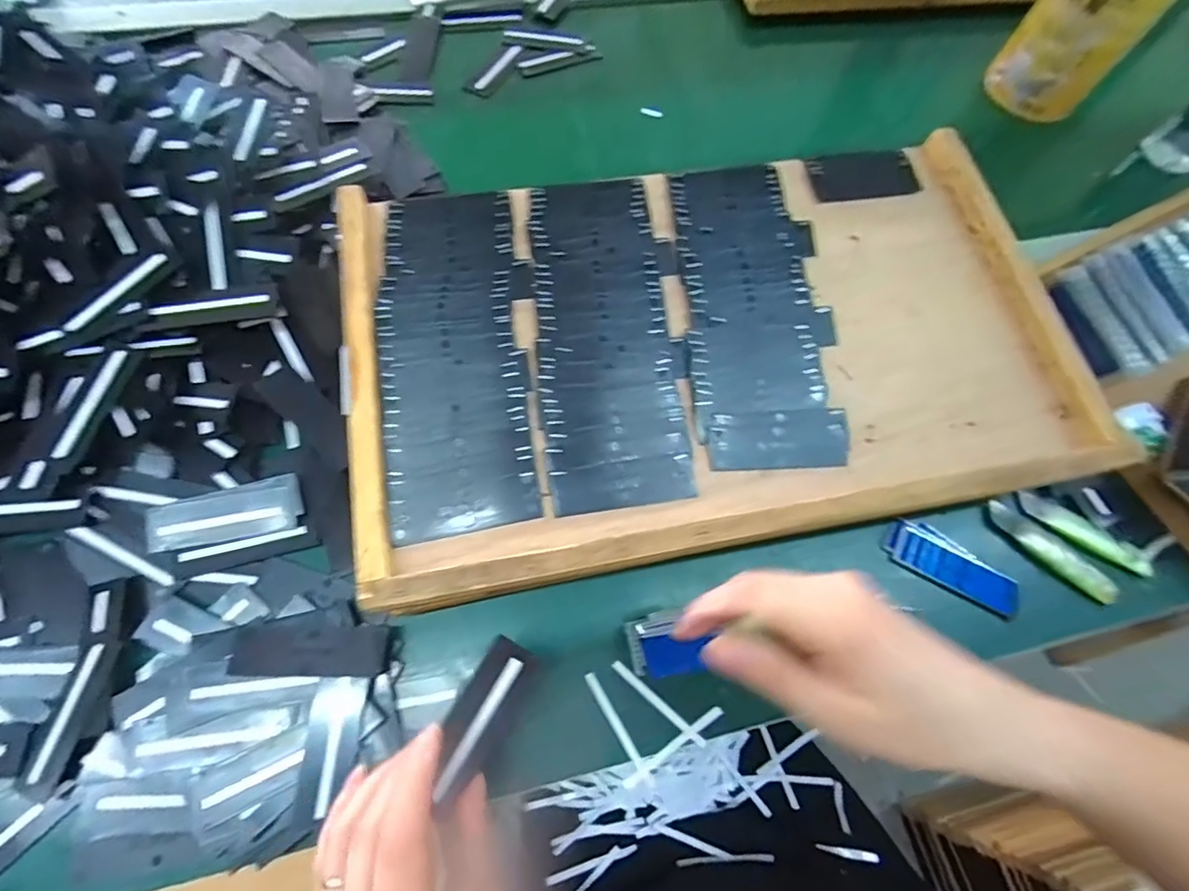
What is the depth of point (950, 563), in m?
0.41
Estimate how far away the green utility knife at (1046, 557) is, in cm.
42.5
